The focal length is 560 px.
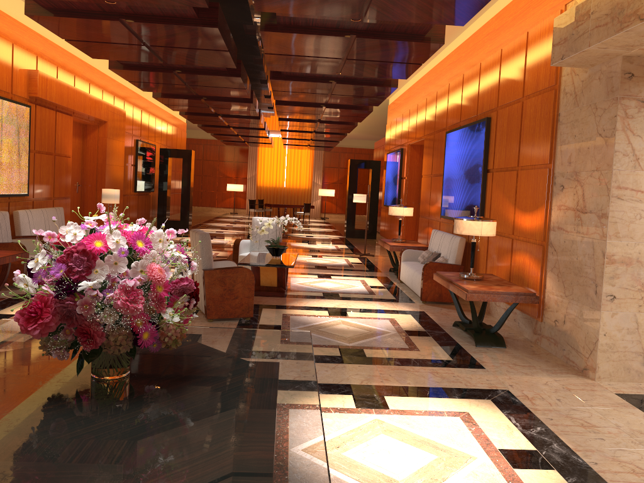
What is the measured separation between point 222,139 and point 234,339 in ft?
67.8

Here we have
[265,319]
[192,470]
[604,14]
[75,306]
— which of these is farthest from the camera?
[265,319]

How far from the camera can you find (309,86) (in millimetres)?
9748

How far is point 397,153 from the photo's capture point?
13.7 metres

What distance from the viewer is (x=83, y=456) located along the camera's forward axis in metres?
1.51

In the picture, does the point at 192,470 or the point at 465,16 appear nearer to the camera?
the point at 192,470

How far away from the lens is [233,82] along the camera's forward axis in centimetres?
979

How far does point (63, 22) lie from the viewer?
654 centimetres

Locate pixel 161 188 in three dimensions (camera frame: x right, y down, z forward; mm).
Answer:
(-4967, -938, 17292)

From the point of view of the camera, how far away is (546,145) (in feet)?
19.0

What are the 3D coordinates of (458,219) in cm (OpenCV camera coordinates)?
(148, 1, 602)

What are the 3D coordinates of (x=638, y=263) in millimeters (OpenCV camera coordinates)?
(2662, 376, 4695)

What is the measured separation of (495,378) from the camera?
467cm

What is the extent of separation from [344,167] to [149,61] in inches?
828

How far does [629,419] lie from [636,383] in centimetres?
94

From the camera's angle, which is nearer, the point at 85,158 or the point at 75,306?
the point at 75,306

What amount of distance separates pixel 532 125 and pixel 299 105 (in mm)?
6855

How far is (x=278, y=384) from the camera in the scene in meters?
2.14

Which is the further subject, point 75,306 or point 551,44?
point 551,44

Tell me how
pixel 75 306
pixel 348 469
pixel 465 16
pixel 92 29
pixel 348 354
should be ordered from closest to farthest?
pixel 75 306
pixel 348 469
pixel 348 354
pixel 465 16
pixel 92 29

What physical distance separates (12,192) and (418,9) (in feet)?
21.8

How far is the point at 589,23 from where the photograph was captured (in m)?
4.44

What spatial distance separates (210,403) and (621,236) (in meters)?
4.02
